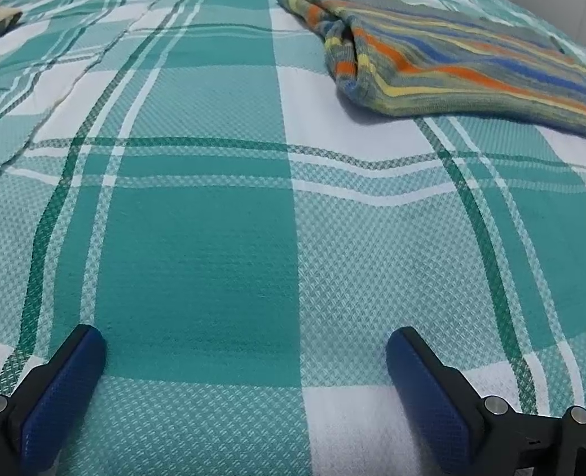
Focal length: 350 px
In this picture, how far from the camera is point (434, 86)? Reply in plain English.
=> The distance between the lens and point (434, 86) is 182 mm.
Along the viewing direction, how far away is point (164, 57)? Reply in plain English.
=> Judging by eye, point (164, 57) is 189 mm from the camera.
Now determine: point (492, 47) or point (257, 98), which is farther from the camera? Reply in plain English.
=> Ranking point (492, 47) and point (257, 98) by depth, the farther comes out as point (492, 47).
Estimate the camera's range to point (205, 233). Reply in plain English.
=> In camera coordinates, point (205, 233) has a depth of 104 mm.
